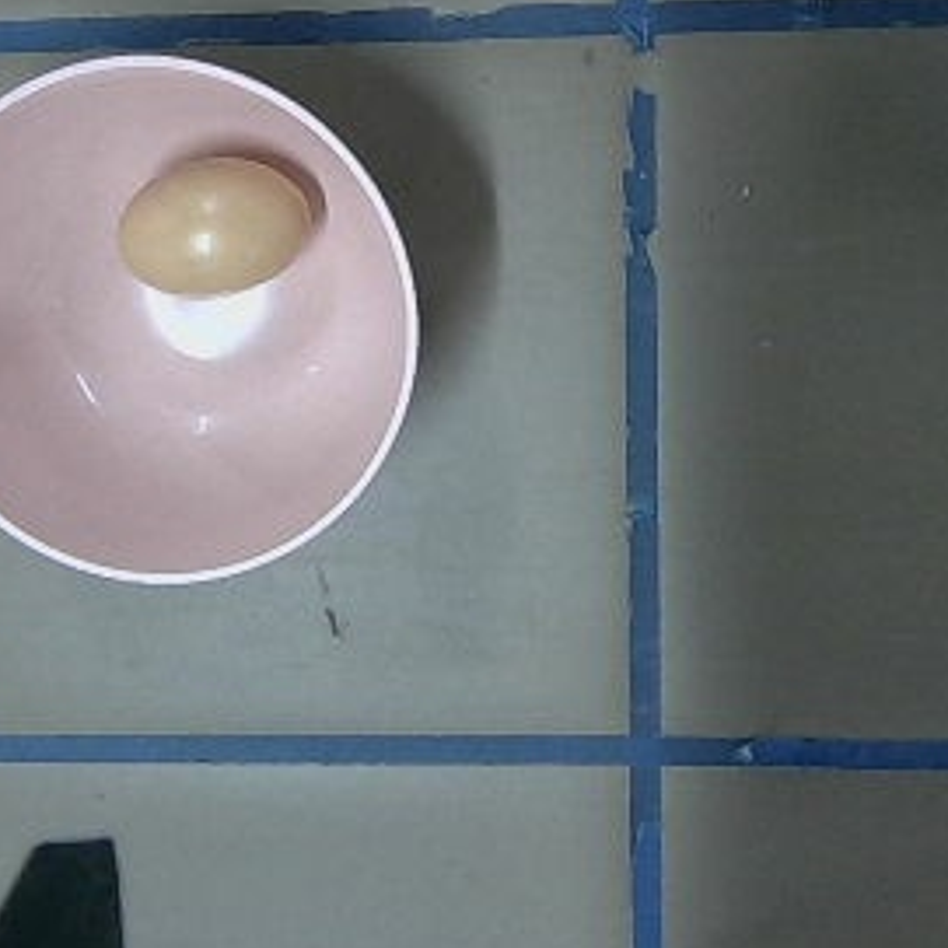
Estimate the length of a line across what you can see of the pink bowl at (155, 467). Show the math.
Real span ~ 14.9 cm
Opposite edges: (155, 57), (155, 582)
Span in pixels = 582 - 57 = 525 px
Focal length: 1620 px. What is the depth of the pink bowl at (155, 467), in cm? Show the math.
Distance from the camera = focal length * real span / span in pixels = 1620 * 14.9 / 525 = 46.0 cm
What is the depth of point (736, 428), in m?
0.514
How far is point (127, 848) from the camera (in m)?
0.551
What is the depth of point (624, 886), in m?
0.540
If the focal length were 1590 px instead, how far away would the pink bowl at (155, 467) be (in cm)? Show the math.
Distance from the camera = focal length * real span / span in pixels = 1590 * 14.9 / 525 = 45.1 cm
